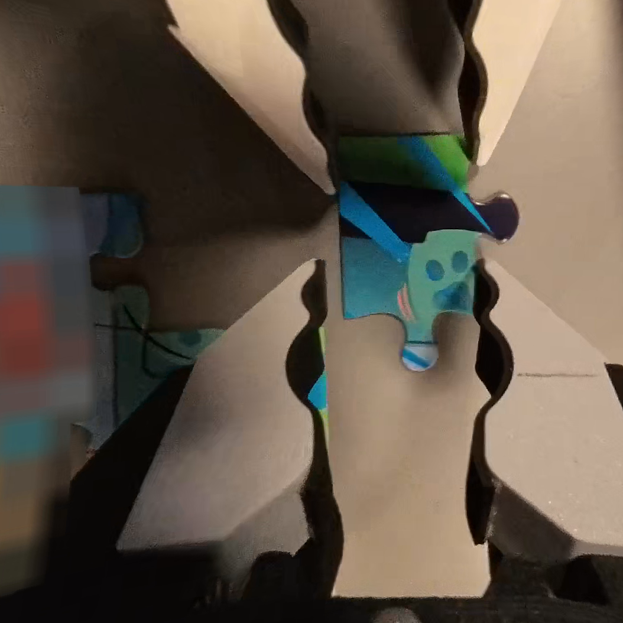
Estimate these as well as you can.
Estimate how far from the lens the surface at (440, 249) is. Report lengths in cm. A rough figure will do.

15 centimetres

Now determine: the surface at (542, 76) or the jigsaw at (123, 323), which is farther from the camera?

the jigsaw at (123, 323)

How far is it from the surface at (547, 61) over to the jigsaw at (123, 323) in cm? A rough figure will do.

16 centimetres

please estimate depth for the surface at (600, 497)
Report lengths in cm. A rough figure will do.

6 centimetres

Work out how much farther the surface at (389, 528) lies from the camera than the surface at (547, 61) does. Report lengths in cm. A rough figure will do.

3 centimetres

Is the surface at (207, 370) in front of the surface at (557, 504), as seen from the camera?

no

